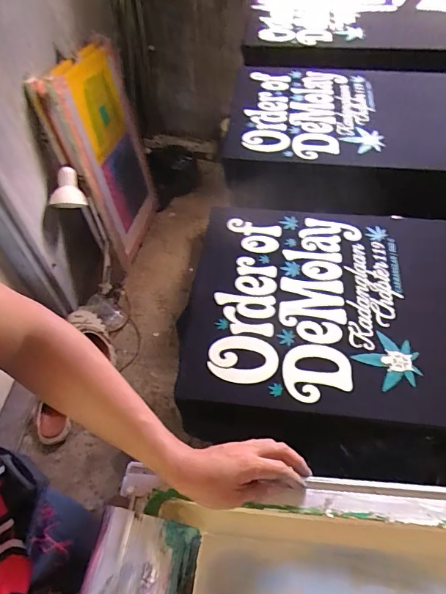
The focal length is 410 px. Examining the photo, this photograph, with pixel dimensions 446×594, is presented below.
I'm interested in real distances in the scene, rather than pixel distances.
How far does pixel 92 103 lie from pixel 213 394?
1.378 metres

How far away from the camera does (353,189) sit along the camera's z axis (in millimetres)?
991

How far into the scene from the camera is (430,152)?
47.61 inches

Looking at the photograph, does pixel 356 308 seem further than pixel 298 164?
No

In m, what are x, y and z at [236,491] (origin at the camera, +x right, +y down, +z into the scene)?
(0.015, 0.214, 0.451)

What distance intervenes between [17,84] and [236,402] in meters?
1.189

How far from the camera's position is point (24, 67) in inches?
48.24

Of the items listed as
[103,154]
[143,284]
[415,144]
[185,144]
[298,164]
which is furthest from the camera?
[185,144]

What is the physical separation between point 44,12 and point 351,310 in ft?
4.524

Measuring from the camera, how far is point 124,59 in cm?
180.2

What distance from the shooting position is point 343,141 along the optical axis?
952mm

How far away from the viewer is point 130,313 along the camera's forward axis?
1747 mm

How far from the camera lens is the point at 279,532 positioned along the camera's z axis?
482 millimetres

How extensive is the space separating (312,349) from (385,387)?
11.8cm

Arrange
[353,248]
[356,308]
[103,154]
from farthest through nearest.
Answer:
[103,154], [353,248], [356,308]

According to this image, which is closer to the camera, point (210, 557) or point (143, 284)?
point (210, 557)

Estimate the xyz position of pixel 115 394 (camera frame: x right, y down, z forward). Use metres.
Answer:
(-0.120, 0.109, 0.460)

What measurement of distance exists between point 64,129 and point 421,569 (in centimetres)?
147.9

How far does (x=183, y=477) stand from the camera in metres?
0.453

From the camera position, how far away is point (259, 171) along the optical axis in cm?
99.2

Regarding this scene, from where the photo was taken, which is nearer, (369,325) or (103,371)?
(103,371)

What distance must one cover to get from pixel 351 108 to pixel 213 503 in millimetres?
970

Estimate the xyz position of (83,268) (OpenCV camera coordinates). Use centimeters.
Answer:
(-56.2, -11.7, 165.4)
